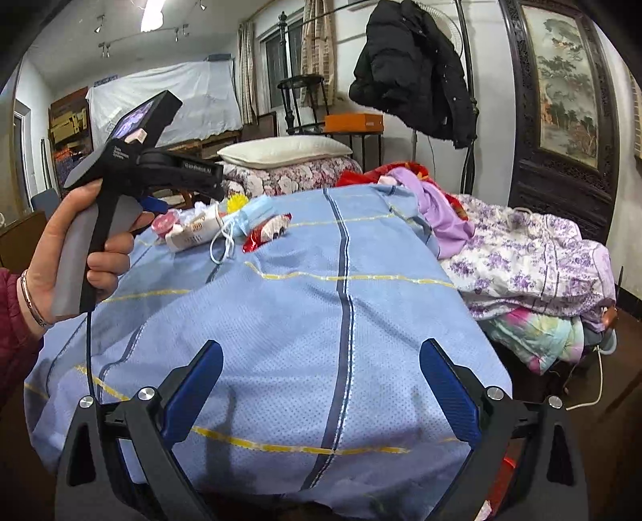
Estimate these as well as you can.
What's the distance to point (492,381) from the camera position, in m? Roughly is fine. 0.12
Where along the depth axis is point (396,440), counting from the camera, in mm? 107
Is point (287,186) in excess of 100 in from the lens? No
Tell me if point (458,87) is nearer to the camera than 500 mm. No
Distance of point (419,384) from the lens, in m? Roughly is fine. 0.13
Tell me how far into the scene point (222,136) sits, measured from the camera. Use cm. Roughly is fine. 269
